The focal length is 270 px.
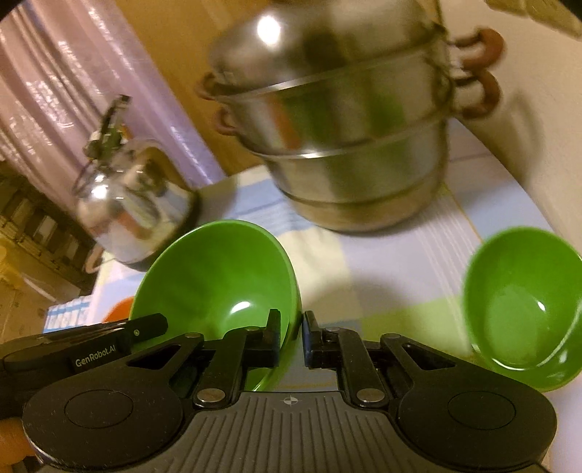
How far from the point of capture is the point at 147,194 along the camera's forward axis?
38.9 centimetres

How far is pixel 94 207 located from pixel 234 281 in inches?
13.67

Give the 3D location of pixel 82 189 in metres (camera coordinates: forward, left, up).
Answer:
(0.377, 0.374, 0.111)

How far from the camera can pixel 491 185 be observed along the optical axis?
313mm

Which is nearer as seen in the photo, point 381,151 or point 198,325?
point 198,325

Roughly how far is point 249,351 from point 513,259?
26.4 centimetres

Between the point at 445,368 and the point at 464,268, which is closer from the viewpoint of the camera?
the point at 445,368

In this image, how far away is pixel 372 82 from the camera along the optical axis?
18.9 cm

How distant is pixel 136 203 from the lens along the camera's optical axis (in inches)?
15.05

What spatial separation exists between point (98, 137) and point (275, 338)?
0.532m

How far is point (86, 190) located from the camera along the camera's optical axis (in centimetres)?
37.2

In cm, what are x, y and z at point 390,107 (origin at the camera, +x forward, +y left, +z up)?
(20.7, -9.1, 12.8)

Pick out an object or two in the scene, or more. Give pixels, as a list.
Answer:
- pale purple curtain (55,80)
- smaller green bowl (524,306)

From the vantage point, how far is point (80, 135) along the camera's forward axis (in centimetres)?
117.6

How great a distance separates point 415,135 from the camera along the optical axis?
0.761ft

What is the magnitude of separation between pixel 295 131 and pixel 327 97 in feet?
0.159

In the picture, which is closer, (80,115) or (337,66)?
(337,66)

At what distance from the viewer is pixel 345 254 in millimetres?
346
